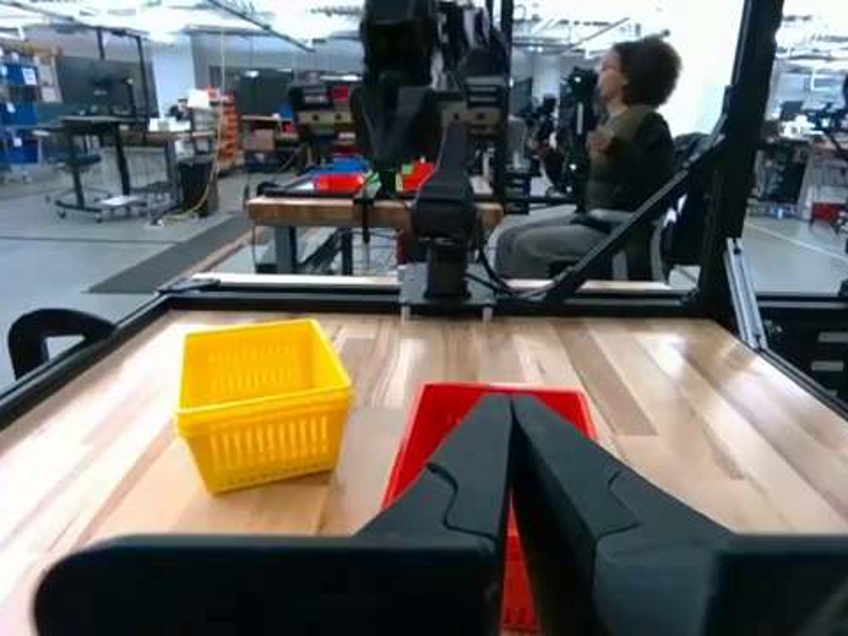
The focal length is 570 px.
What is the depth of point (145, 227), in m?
4.819
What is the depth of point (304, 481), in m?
0.423
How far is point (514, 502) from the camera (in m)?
0.090
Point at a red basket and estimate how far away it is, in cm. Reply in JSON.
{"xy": [447, 400], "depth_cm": 41.0}
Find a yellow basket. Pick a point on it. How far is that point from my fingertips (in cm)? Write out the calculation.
Where the fingertips would meet: at (518, 422), depth ≈ 11.0 cm
Yellow basket: at (262, 361), depth ≈ 51.7 cm
Ahead = object depth − fingertip depth = 51.7 − 11.0 = 40.7 cm
Right of the fingertips ≈ -19.3 cm
Down from the fingertips ≈ 1.6 cm
Distance = √(ahead² + right² + down²) = √(40.7² + (-19.3)² + 1.6²) = 45.1 cm
